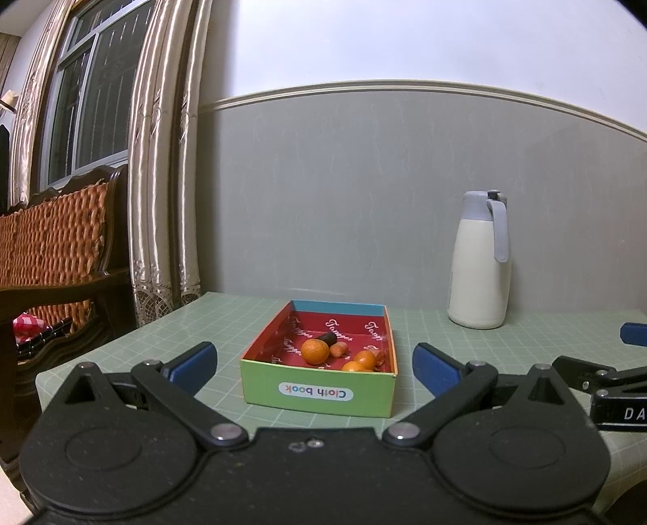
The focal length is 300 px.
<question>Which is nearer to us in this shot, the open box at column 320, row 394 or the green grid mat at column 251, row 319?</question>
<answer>The open box</answer>
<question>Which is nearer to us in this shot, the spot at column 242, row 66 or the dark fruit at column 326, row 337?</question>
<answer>The dark fruit at column 326, row 337</answer>
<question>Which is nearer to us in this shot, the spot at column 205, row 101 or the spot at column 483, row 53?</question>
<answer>The spot at column 483, row 53</answer>
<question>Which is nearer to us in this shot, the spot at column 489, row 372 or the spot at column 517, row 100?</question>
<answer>The spot at column 489, row 372</answer>
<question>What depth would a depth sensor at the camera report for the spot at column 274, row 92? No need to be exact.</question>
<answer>About 70 centimetres</answer>
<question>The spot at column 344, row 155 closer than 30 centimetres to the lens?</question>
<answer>Nope</answer>
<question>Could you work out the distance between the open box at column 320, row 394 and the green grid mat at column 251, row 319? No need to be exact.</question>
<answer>About 33 centimetres</answer>
